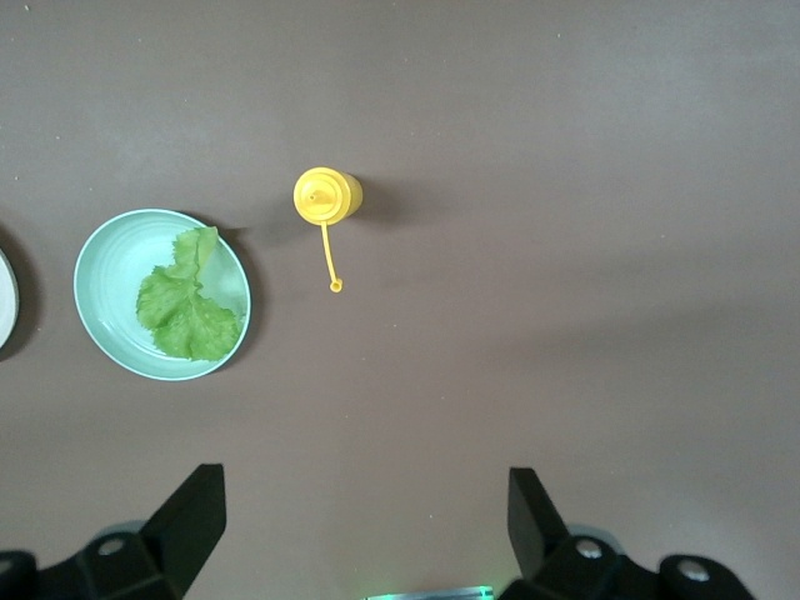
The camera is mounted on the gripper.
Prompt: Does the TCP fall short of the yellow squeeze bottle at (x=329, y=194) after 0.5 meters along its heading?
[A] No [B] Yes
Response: A

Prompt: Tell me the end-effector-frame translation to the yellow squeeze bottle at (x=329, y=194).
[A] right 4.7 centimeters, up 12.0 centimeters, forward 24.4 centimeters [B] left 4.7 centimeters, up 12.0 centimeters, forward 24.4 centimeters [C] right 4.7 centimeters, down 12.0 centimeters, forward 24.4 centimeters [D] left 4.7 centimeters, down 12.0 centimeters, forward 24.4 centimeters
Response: B

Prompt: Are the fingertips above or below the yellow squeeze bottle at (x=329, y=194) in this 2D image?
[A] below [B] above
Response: A

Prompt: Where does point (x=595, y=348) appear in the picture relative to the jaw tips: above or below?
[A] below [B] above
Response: B

